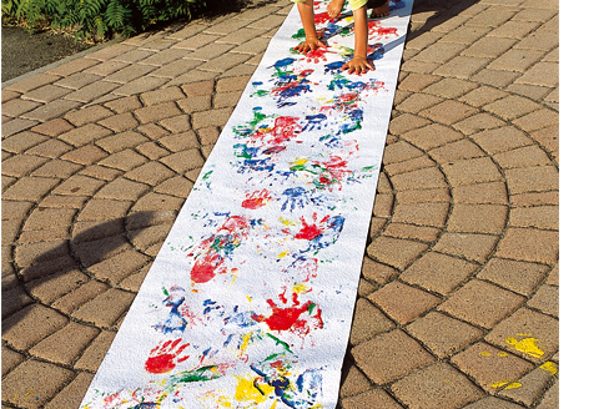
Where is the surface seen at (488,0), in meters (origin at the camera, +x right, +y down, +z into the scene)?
(1.20, -1.35, 5.37)

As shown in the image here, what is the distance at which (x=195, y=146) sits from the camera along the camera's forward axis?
382cm

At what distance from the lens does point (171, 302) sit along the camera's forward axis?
2790mm

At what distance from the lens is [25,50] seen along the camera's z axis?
5389 mm

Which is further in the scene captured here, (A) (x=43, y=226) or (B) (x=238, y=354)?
(A) (x=43, y=226)

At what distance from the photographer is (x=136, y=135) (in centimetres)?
400

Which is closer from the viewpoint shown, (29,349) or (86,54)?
(29,349)

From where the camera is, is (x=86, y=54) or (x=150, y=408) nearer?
(x=150, y=408)

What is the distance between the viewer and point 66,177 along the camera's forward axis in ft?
12.0

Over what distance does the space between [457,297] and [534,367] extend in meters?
0.39

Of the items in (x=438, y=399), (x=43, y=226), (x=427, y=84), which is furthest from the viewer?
(x=427, y=84)

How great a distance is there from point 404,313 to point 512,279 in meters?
0.41

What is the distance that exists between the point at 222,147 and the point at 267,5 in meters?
2.28

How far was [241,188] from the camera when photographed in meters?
3.44

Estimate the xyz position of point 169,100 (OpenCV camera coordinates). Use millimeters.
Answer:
(-745, -563, 4348)

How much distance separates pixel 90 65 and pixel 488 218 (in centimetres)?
292

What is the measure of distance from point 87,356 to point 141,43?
10.3 ft

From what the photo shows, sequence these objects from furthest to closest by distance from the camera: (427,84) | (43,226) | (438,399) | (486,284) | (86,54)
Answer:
1. (86,54)
2. (427,84)
3. (43,226)
4. (486,284)
5. (438,399)

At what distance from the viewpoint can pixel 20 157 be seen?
3.87m

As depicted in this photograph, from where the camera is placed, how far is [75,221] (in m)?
3.32

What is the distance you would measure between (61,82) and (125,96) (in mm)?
540

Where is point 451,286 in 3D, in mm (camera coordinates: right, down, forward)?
(490, 278, 2770)

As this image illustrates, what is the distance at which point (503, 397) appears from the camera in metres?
2.31
